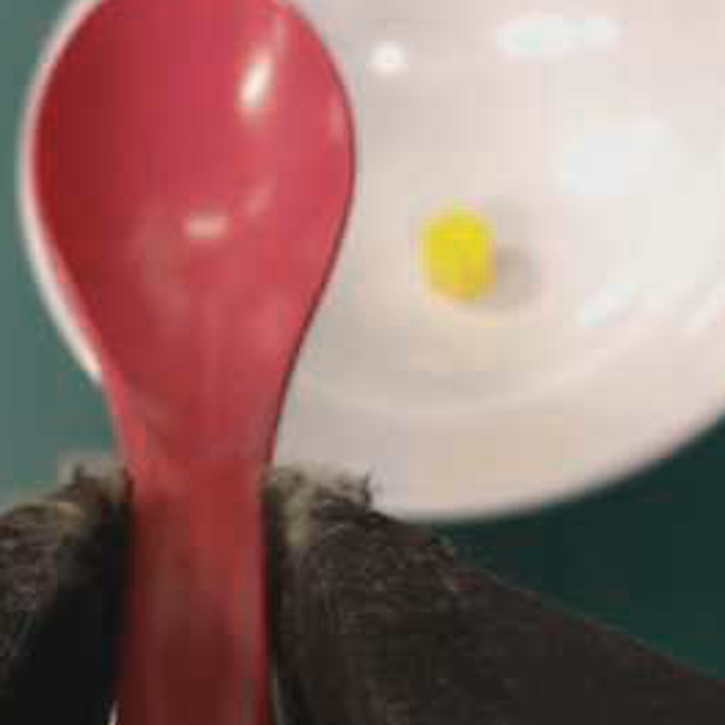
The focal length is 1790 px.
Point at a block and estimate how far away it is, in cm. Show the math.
Pixel: (459, 251)
Opposite edges: (458, 210), (458, 300)
Size in the image = 300 − 210 = 90 px
Actual size ≈ 1.8 cm
Depth = focal length × actual size ÷ size in the image = 1790 × 1.8 ÷ 90 = 35.8 cm
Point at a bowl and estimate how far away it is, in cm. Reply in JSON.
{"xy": [646, 141], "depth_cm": 36.2}
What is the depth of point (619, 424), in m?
0.309
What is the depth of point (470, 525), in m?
0.360
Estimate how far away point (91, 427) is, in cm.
38.4
